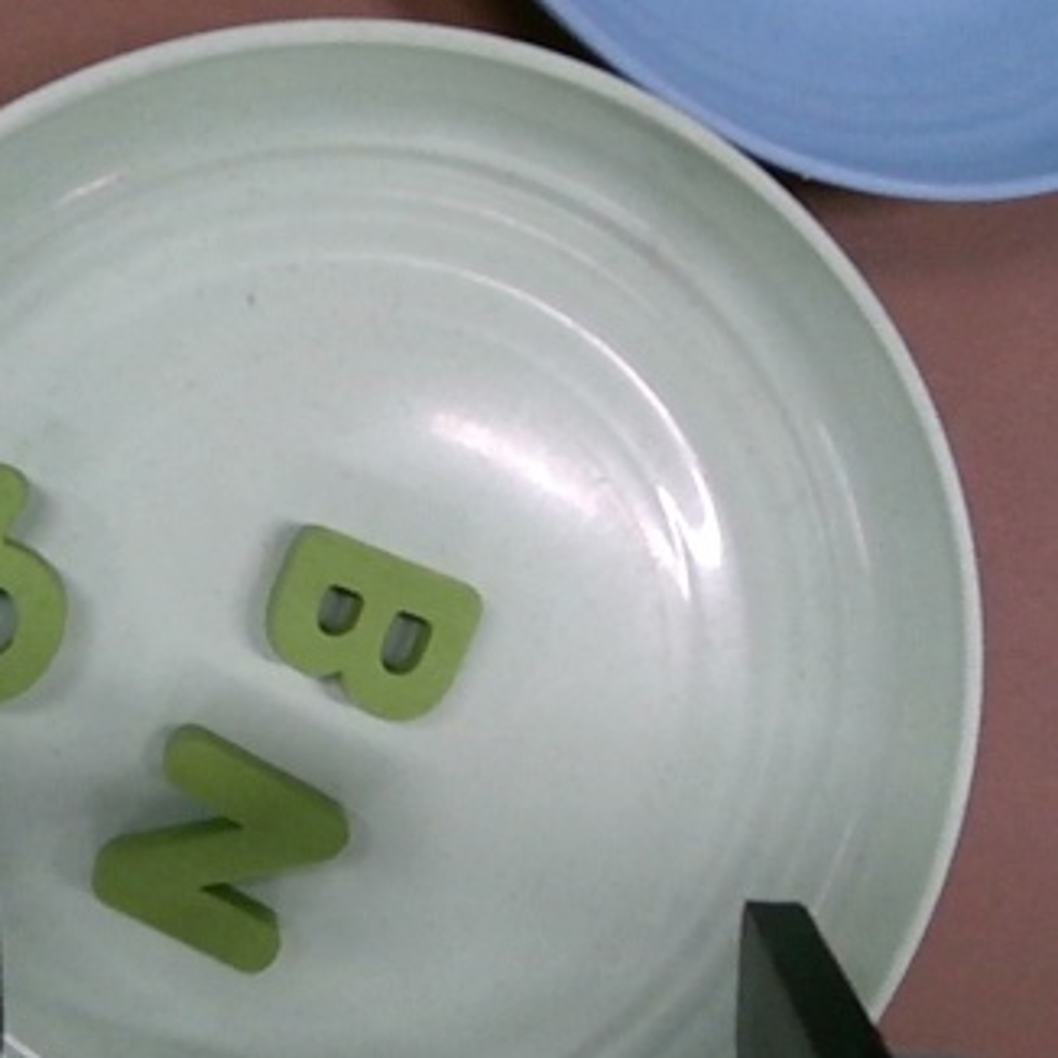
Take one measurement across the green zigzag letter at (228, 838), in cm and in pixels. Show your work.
Physical size ≈ 3.0 cm
Opposite edges: (173, 935), (270, 766)
Size in pixels = sqrt((270 - 173)^2 + (935 - 766)^2) = 195 px
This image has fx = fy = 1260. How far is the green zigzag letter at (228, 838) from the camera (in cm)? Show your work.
Depth = focal length * physical size / size in pixels = 1260 * 3.0 / 195 = 19.4 cm
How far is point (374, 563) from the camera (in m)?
0.194
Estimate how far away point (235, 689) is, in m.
0.199
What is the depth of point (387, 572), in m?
0.195
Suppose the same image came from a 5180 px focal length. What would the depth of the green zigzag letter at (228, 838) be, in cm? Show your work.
Depth = focal length * physical size / size in pixels = 5180 * 3.0 / 195 = 79.7 cm
